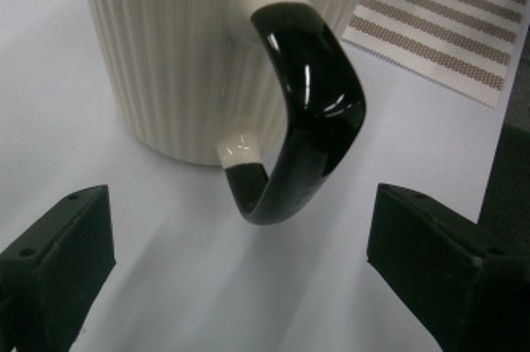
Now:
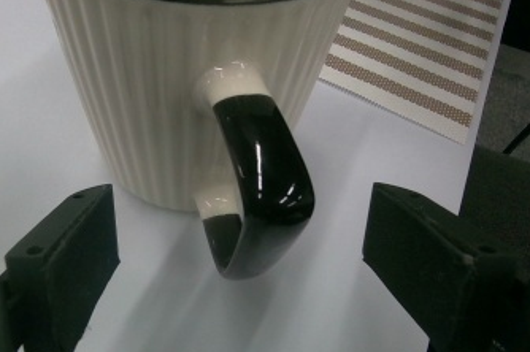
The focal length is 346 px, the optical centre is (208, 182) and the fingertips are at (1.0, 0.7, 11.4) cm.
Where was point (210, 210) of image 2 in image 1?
[231, 158]
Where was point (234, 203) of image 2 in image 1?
[256, 151]
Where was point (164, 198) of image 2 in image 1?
[183, 150]
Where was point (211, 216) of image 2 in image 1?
[233, 165]
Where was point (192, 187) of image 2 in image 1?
[215, 136]
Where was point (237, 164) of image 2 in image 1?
[282, 77]
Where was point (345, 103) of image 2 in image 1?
[368, 66]
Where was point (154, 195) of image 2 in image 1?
[173, 147]
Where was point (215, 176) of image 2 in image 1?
[239, 123]
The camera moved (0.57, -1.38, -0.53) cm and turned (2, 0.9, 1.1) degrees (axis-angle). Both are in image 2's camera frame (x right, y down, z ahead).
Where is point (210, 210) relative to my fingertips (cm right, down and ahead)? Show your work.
Same point in image 1: (231, 158)
Lens distortion: small
Corrected for the turn = (231, 158) rotated by (-2, -0.9, -1.1) degrees = (225, 170)
Parallax in y = 170 − 210 = -40 px
Pixels from centre = 170 − 182 = -12 px
Depth = (focal length × move down − pixels from centre × move ahead) / parallax = (346 × (-1.38) − (-12) × (-0.53)) / (-40) = (-477.48 − 6.36) / (-40) = -483.84 / (-40) = 12.1 cm
Right of the camera = (x − centre x) × depth / focal length = (210 − 208) × 12.1 / 346 = 0.1 cm
Down from the camera = (y − centre y) × depth / focal length = (210 − 182) × 12.1 / 346 = 1.0 cm
Offset = (right, down, depth) − fingertips = (0.1, 1.0, 12.1) − (1.0, 0.7, 11.4) = (-0.9, 0.3, 0.7) cm
Is that point where the fingertips would close? maybe
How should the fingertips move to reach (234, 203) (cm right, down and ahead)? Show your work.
Same point in image 1: (256, 151)
Lens distortion: small
Corrected for the turn = (256, 151) rotated by (-2, -0.9, -1.1) degrees = (250, 162)
Parallax in y = 162 − 203 = -41 px
Pixels from centre = 162 − 182 = -20 px
Depth = (focal length × move down − pixels from centre × move ahead) / parallax = (346 × (-1.38) − (-20) × (-0.53)) / (-41) = (-477.48 − 10.6) / (-41) = -488.08 / (-41) = 11.9 cm
Right of the camera = (x − centre x) × depth / focal length = (234 − 208) × 11.9 / 346 = 0.9 cm
Down from the camera = (y − centre y) × depth / focal length = (203 − 182) × 11.9 / 346 = 0.7 cm
Offset = (right, down, depth) − fingertips = (0.9, 0.7, 11.9) − (1.0, 0.7, 11.4) = (-0.1, 0.0, 0.5) cm
Is that point where the fingertips would close? maybe
